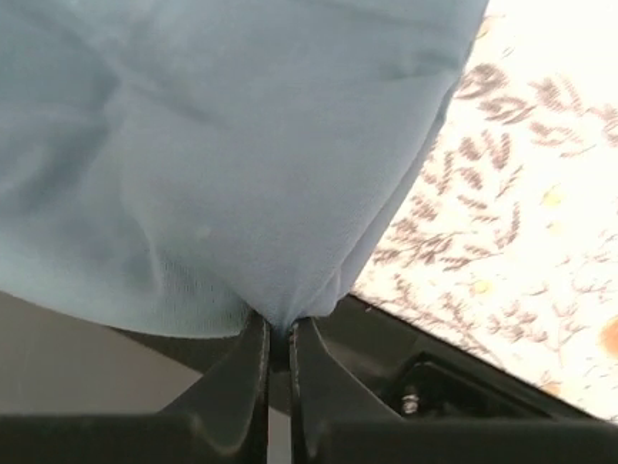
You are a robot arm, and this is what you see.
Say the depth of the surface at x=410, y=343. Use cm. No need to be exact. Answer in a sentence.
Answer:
That's 37 cm.
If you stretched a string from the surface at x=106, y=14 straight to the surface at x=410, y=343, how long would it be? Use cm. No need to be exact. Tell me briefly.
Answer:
roughly 26 cm
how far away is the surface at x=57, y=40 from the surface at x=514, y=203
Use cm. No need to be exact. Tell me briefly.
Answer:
About 25 cm.
